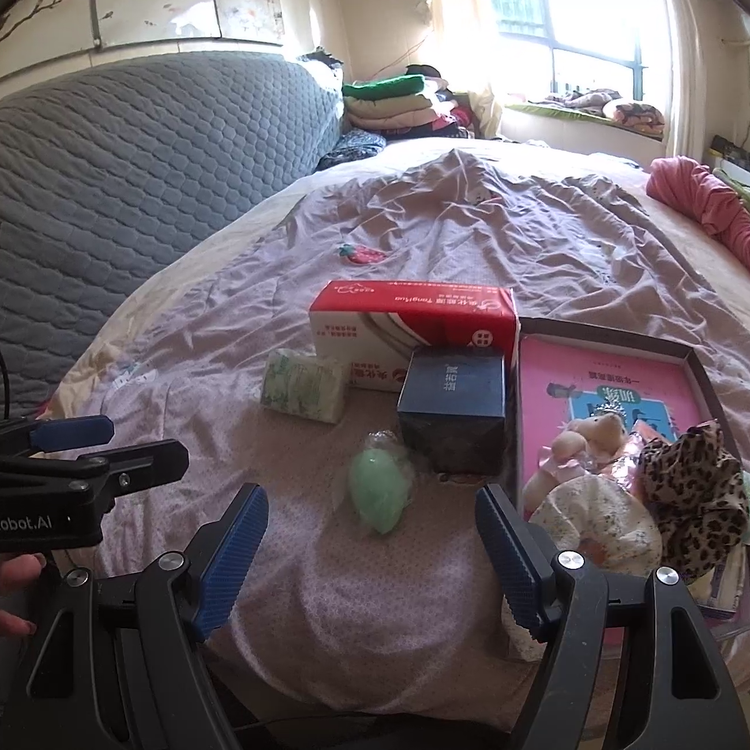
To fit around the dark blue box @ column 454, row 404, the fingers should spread 7.3 cm.
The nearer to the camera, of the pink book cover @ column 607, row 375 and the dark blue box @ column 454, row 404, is the dark blue box.
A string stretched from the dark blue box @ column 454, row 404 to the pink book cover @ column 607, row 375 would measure 19.3 cm.
